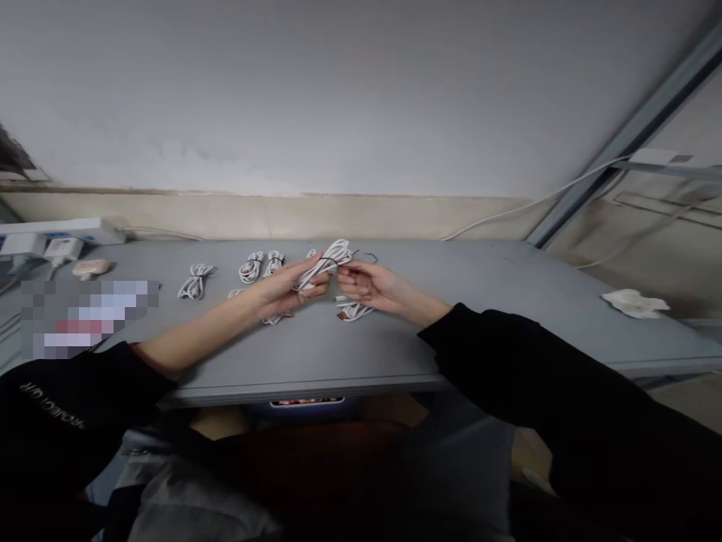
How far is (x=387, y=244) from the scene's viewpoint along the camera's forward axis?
55.7 centimetres

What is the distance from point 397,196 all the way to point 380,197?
0.037 metres

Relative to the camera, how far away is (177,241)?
462mm

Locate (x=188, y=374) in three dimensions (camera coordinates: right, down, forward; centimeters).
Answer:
(-17.3, 13.8, 21.7)

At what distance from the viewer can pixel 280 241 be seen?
1.726ft

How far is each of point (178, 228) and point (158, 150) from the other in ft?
0.595

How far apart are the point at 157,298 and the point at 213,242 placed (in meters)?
0.220

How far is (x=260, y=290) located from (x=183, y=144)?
0.378 m

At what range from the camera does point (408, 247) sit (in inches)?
21.93

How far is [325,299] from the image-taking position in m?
0.353

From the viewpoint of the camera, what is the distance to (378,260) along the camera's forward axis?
48.7 cm

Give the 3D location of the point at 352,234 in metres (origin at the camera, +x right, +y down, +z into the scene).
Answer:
(-0.022, -0.110, 0.546)

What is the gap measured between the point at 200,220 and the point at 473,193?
1.894 ft

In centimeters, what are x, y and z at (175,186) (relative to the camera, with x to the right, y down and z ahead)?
(-34.7, -20.9, 40.0)

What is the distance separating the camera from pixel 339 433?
1.796 feet

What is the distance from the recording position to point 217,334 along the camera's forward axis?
221 mm

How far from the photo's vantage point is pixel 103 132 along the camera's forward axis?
0.321 meters
